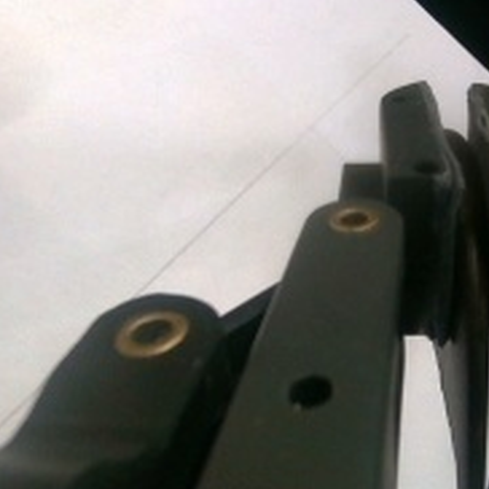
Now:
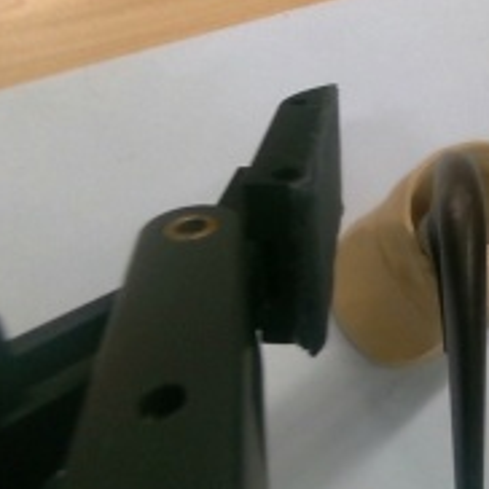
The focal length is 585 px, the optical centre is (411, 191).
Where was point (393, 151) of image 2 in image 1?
out of view
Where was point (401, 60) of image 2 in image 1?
out of view
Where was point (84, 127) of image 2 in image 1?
out of view
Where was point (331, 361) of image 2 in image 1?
out of view
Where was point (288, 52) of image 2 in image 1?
out of view
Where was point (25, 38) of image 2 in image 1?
out of view
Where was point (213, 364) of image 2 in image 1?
on the gripper
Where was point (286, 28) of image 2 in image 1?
out of view
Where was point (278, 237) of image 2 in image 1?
on the gripper
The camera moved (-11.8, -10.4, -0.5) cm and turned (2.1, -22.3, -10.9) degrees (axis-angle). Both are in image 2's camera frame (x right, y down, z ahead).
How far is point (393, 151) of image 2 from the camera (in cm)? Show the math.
Same point in image 1: out of view, so can't triangulate
Estimated depth ~ 31.3 cm
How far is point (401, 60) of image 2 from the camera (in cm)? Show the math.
Same point in image 1: out of view, so can't triangulate
Estimated depth ~ 34.5 cm
